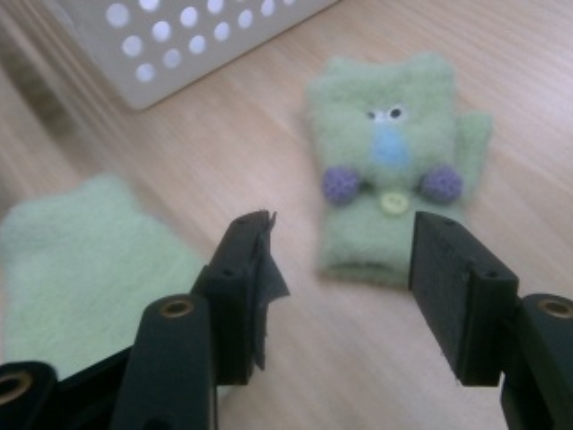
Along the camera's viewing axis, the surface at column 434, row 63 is 6.8 inches out.
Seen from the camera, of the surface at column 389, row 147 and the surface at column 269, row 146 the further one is the surface at column 269, row 146.
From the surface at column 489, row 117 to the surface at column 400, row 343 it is 4.3 inches.
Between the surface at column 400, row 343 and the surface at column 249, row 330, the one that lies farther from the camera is the surface at column 400, row 343.
